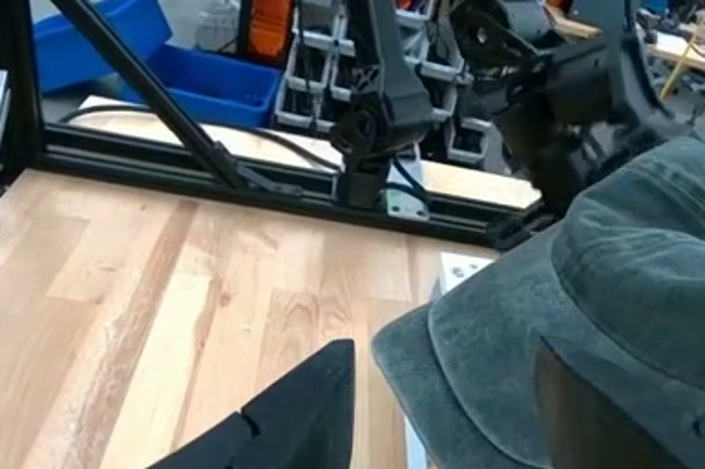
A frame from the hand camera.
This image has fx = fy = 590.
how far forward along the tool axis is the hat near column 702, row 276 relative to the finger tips 13.7 cm forward.
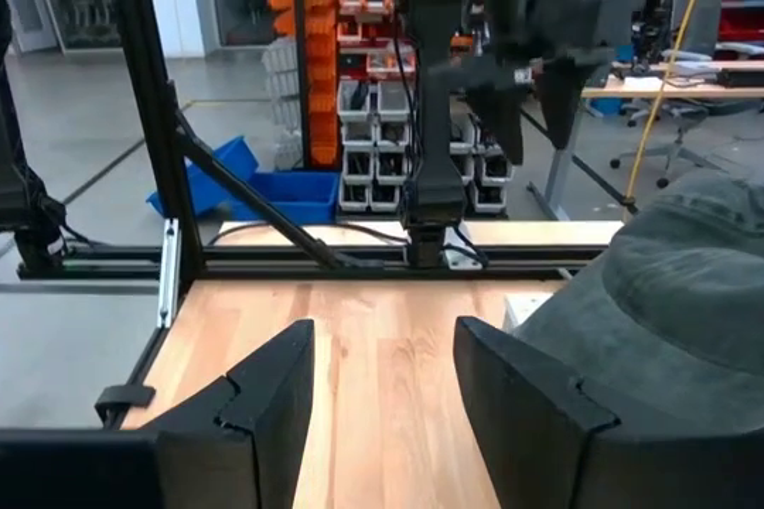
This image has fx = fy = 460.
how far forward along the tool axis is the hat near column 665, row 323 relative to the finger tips 13.6 cm forward.
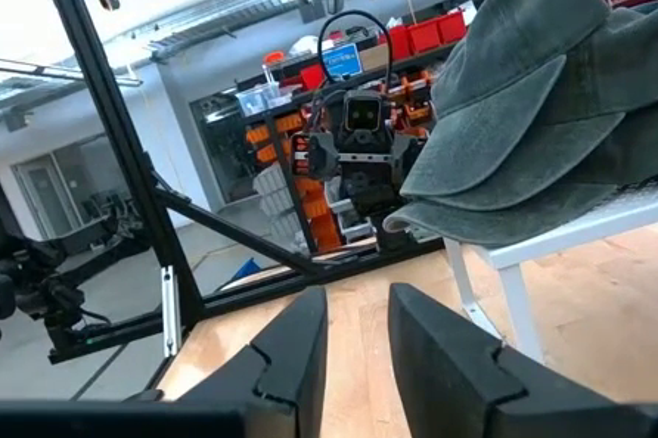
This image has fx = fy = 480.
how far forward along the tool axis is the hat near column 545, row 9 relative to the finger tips 26.0 cm forward.
